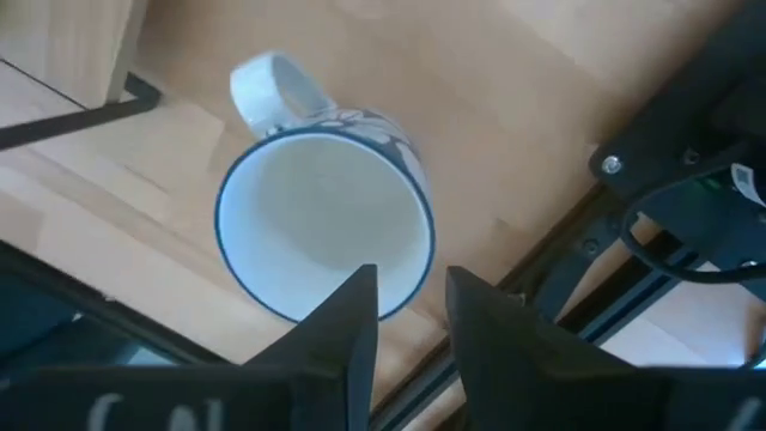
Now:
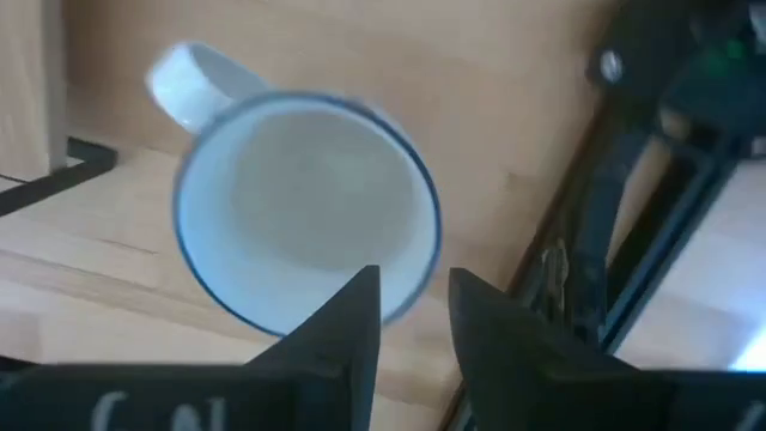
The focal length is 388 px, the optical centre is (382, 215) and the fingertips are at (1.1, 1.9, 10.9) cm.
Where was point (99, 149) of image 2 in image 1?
[149, 88]
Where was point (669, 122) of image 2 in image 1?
[643, 222]
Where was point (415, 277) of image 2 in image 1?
[406, 289]
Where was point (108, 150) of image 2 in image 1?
[155, 91]
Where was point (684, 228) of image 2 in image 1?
[626, 313]
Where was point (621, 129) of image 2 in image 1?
[603, 215]
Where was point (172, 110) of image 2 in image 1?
[241, 106]
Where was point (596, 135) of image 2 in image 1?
[581, 213]
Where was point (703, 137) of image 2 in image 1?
[665, 243]
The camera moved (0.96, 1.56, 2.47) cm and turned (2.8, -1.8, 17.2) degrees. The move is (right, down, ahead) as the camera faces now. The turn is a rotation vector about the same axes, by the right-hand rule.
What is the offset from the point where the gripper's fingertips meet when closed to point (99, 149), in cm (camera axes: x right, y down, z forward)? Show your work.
Match in image 1: (149, 88)
Lens distortion: small
With the camera's turn undone = (149, 88) rotated by (-2.8, 1.8, -17.2) degrees = (144, 181)
Shift in x = 144 - 99 = 45 px
Pixels from centre = 144 - 382 = -238 px
Depth = (focal length * move right - pixels from centre * move ahead) / shift = (388 * 0.96 - (-238) * 2.47) / 45 = (372.48 - (-587.86)) / 45 = 960.34 / 45 = 21.3 cm
Right of the camera ~ -15.7 cm
Down from the camera ~ -3.7 cm
From the fingertips = (right, down, depth) - fingertips = (-15.7, -3.7, 21.3) - (1.1, 1.9, 10.9) = (-16.8, -5.6, 10.4) cm
If I closed now, would that point be between the fingertips? no
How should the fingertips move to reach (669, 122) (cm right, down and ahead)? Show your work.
Match in image 1: (643, 222)
Lens distortion: small
With the camera's turn undone = (643, 222) rotated by (-2.8, 1.8, -17.2) degrees = (653, 160)
Shift in y = 160 - 122 = 38 px
Pixels from centre = 160 - 215 = -55 px
Depth = (focal length * move down - pixels from centre * move ahead) / shift = (388 * 1.56 - (-55) * 2.47) / 38 = (605.28 - (-135.85)) / 38 = 741.13 / 38 = 19.5 cm
Right of the camera ~ 14.6 cm
Down from the camera ~ -4.7 cm
From the fingertips = (right, down, depth) - fingertips = (14.6, -4.7, 19.5) - (1.1, 1.9, 10.9) = (13.5, -6.6, 8.6) cm
If I closed now, would that point be between the fingertips? no
